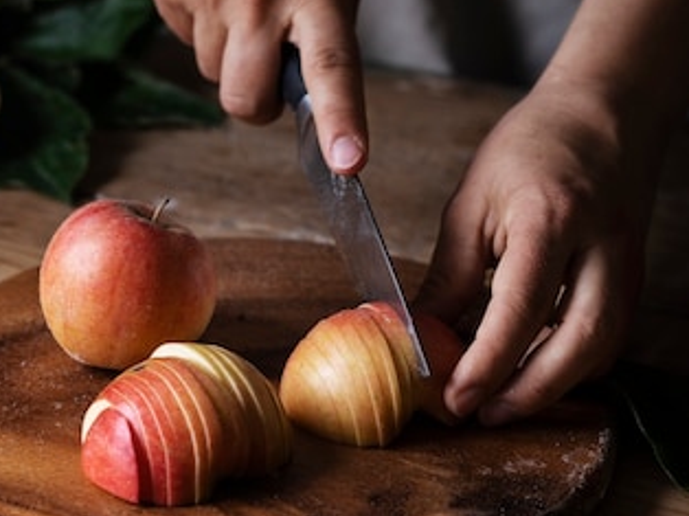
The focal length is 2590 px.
would the whole red apple near column 123, row 282 be more than 10cm across no
What distance separates the apple near column 183, row 427 from the camera? 93.8cm
The knife near column 345, row 211: how wide? 1.9cm
Is the apple near column 183, row 427 small enough across to fit a 10cm opening? yes
